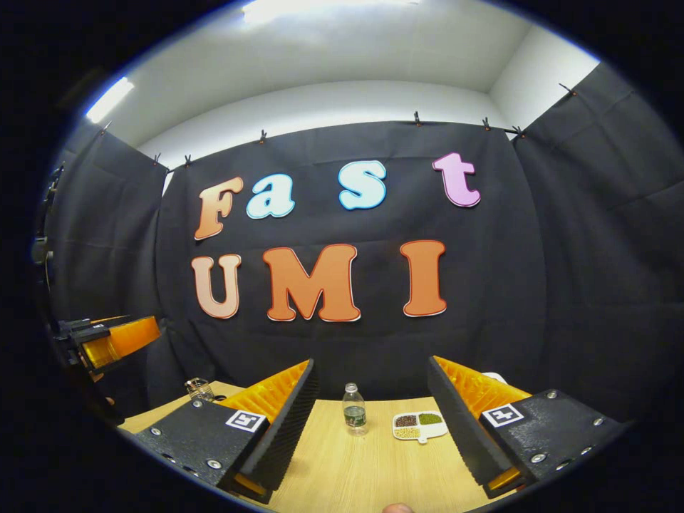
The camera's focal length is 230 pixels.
I'd like the distance from the camera to point (395, 305). Measure in centimeters. Round it. Say it as you would aloud.
Answer: seventy-five centimetres
I'd like the distance from the camera to point (224, 352). Measure in centimeters. Round it. Say it as you would aloud.
Answer: eighty-four centimetres
I'd like the distance from the camera to point (481, 327). Measure in centimeters. Round it. Say it as you would aloud.
Answer: sixty-eight centimetres
I'd like the distance from the camera to point (291, 97). Measure in centimeters. Round it. Say it as you would aloud.
Answer: one hundred seventeen centimetres
I'd like the distance from the camera to point (259, 196). Measure in centimeters. Round it. Say it as you would aloud.
Answer: eighty-nine centimetres
